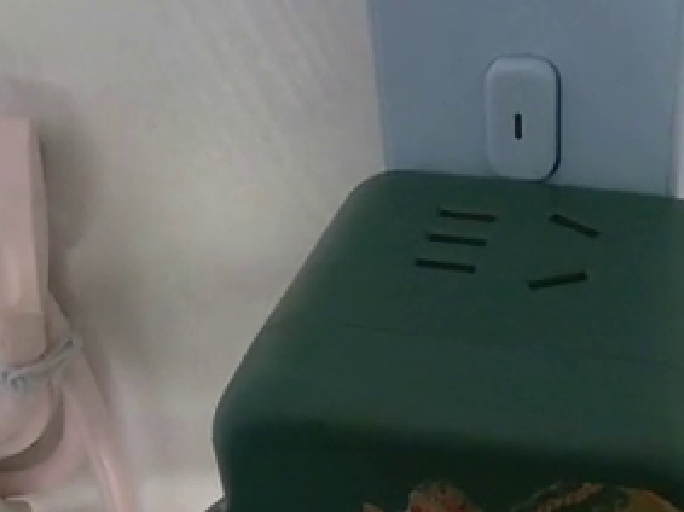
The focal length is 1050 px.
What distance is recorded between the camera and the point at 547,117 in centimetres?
14.5

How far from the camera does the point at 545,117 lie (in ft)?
0.475

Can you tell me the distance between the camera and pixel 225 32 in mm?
189

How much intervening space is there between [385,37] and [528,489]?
2.81 inches

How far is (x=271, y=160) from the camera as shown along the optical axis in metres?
0.200

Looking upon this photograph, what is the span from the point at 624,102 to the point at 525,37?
0.016 metres

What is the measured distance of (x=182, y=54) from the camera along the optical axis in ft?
0.639

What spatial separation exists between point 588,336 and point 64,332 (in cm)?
14.7

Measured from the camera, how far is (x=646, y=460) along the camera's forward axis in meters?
0.099

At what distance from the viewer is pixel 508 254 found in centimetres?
13.2

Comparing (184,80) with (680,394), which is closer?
(680,394)

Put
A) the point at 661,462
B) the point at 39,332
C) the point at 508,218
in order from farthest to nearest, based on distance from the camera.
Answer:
the point at 39,332, the point at 508,218, the point at 661,462

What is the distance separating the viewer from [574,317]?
4.67 inches

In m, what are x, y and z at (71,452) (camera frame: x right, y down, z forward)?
(-0.064, 0.048, 0.256)

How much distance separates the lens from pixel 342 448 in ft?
0.356

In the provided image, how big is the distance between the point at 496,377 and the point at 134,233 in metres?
0.126

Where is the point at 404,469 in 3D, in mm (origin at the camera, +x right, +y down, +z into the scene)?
(7, 22, 107)

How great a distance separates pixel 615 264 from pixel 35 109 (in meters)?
0.128

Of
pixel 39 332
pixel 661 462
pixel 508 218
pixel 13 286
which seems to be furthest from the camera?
pixel 39 332

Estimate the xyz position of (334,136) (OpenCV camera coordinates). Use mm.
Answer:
(-1, -21, 193)

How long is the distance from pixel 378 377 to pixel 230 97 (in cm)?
9.6

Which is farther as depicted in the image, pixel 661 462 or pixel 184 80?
pixel 184 80

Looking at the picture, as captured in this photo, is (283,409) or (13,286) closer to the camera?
(283,409)
